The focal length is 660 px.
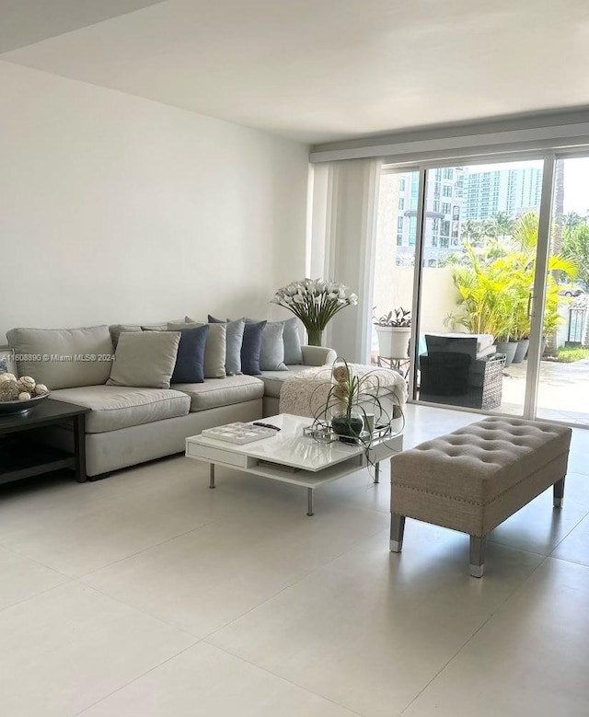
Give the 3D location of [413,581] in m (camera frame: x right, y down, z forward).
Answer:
(0.50, 0.93, 2.76)

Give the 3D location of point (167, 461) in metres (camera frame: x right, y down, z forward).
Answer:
(-0.84, 0.68, 4.39)

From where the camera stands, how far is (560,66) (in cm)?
404

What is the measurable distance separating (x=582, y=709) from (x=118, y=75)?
14.3 feet

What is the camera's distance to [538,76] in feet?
14.0

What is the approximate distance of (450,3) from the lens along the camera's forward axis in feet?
10.2

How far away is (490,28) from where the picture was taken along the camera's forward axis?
135 inches

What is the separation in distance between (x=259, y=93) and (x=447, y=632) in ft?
12.8

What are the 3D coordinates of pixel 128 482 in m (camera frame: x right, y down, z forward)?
(-0.99, 0.74, 3.93)

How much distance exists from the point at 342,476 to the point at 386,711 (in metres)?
1.62

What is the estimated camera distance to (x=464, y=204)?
6.06m

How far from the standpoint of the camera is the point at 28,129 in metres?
4.38

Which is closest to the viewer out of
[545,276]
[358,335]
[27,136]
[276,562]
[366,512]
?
[276,562]

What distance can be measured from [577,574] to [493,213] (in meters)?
3.81

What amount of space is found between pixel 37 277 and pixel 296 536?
2.63 meters

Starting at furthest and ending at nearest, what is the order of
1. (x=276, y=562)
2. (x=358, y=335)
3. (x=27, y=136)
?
1. (x=358, y=335)
2. (x=27, y=136)
3. (x=276, y=562)

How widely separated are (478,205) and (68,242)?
3550mm

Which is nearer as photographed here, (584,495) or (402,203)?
(584,495)

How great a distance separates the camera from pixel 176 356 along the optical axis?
466 centimetres

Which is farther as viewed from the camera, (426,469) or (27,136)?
(27,136)

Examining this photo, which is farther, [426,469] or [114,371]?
[114,371]

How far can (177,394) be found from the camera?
4.39m

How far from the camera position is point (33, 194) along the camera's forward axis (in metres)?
4.45
